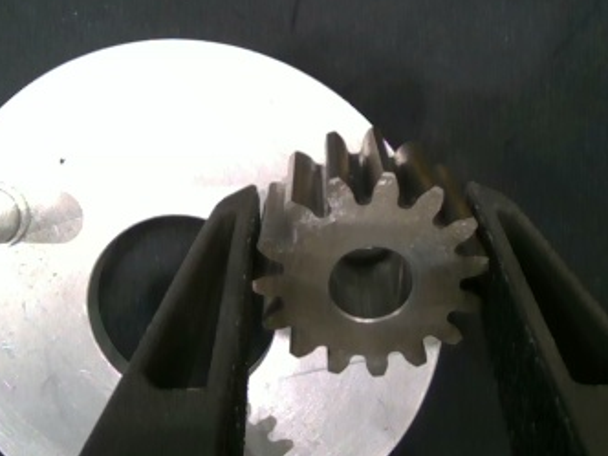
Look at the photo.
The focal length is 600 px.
Q: camera to the point at (105, 195) distance pls
[mm]
A: 156
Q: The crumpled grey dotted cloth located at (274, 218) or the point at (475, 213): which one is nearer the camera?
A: not in view
Q: Can you measure the point at (482, 105) to the white disc located at (61, 343) in mm?
A: 130
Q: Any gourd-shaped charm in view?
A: nope
